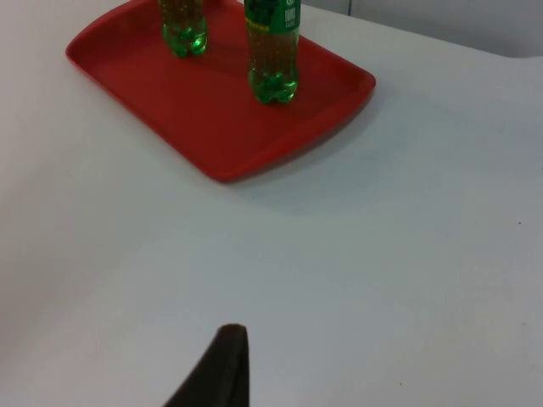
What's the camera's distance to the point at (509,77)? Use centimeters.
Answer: About 65.2 cm
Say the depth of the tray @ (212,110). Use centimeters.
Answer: About 62.1 cm
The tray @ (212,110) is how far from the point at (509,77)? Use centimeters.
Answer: About 37.2 cm
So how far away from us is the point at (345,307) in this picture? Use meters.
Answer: About 0.441 m
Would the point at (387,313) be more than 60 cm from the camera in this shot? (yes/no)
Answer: No
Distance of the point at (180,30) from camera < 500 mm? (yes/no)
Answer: No
